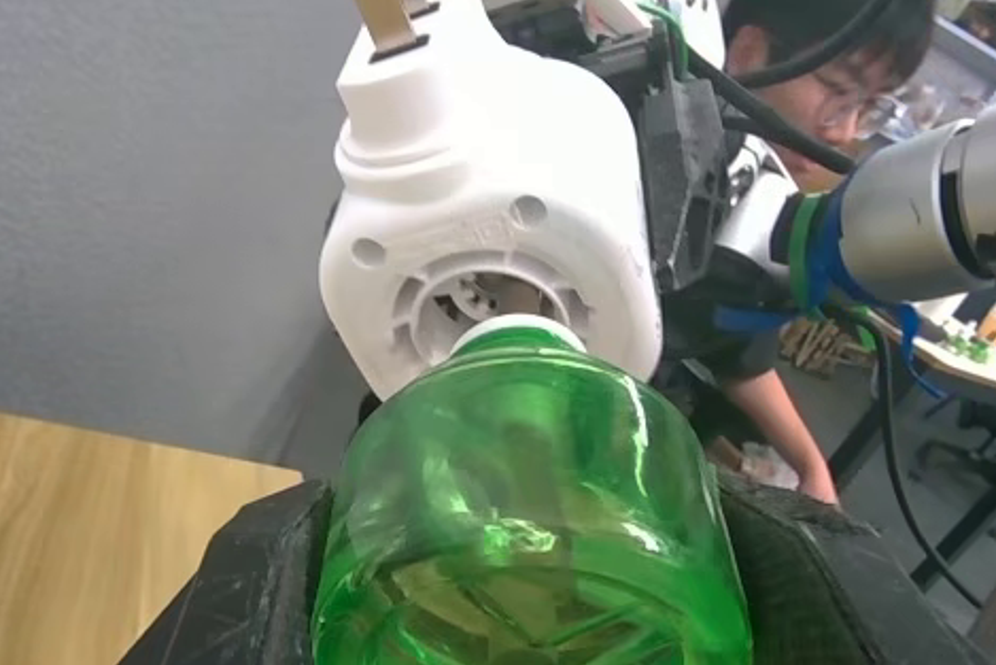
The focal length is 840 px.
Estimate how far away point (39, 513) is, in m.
0.449
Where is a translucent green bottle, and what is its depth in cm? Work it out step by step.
Pixel: (531, 615)
Endpoints: (316, 605), (719, 506)
Size in the image = √((719 - 316)² + (605 - 506)²) = 415 px
Actual size ≈ 4.1 cm
Distance from the camera = focal length × actual size / size in the image = 840 × 4.1 / 415 = 8.3 cm
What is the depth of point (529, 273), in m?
0.120
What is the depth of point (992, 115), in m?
0.290
